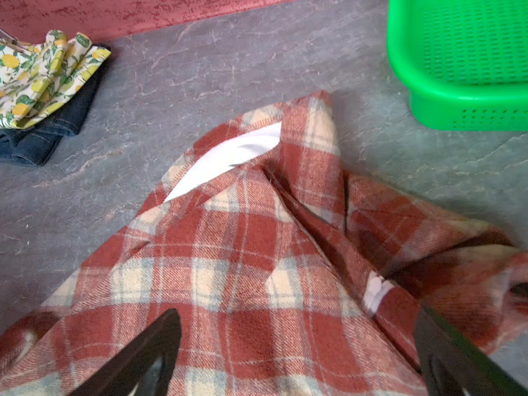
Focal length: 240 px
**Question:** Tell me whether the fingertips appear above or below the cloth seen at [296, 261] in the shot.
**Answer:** below

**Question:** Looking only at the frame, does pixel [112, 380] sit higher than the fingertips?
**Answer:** no

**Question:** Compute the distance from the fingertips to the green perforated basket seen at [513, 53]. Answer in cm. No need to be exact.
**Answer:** 36 cm

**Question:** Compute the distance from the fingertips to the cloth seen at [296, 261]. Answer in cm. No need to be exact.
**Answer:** 11 cm

